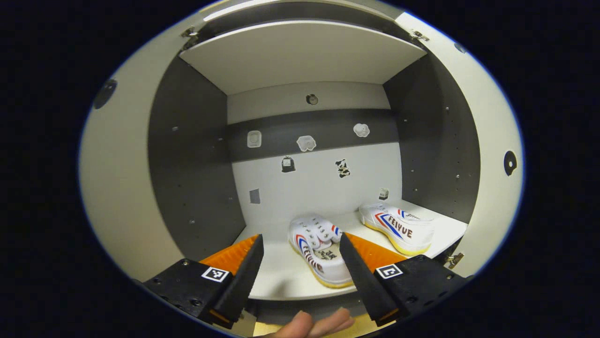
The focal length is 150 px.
the surface at x=285, y=229 depth beyond the open shoe cabinet located at x=197, y=164: 13 centimetres
camera-to-surface at x=336, y=169 distance: 36 centimetres
distance camera to the surface at x=372, y=206: 32 centimetres
depth to the surface at x=177, y=120: 16 centimetres
more distant: the surface at x=207, y=249 or the surface at x=261, y=149: the surface at x=261, y=149
